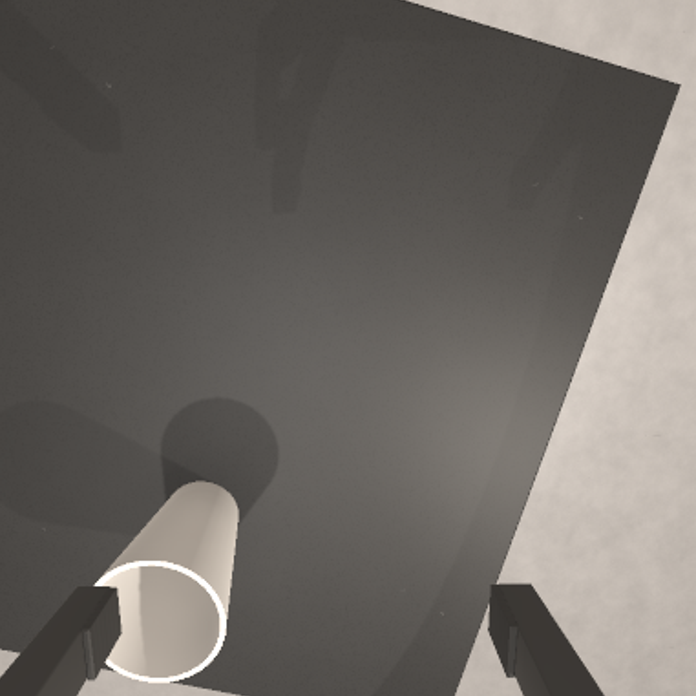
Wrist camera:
How far does the hand need to go straight ahead to be even with the cup, in mm? A rough figure will do. Number only. -> 165
Shift needed to aim at pixel column 63, row 24, excluding any forward motion, in mm? A rough figure will do. Number only. Use signs: + is right and down. -> [-151, -231]
Does the cup lie left or right of the jaws? -> left
